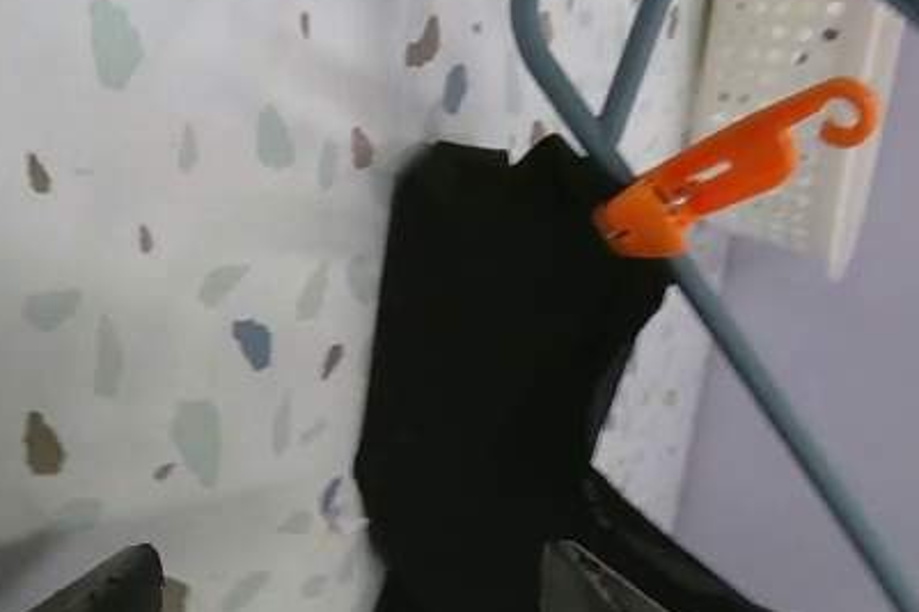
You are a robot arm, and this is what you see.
> In gripper-forward terms, how far away is the orange clip @ (x=745, y=159) from the tips?
A: 4.3 centimeters B: 8.5 centimeters C: 2.2 centimeters D: 1.1 centimeters
B
> Is the orange clip @ (x=745, y=159) on the gripper's right or left side?
A: left B: right
B
